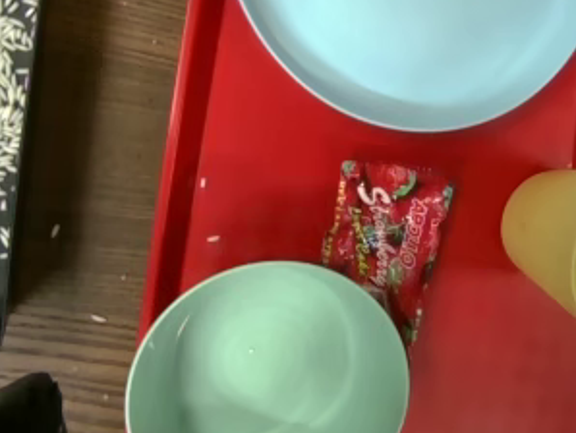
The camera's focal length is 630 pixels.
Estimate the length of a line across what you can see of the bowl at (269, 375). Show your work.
True size: about 11.9 cm
Edges: (126, 395), (406, 395)
Size in pixels = 406 - 126 = 280 px
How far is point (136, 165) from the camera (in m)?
0.286
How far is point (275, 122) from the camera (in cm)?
29.7
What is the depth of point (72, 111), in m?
0.276
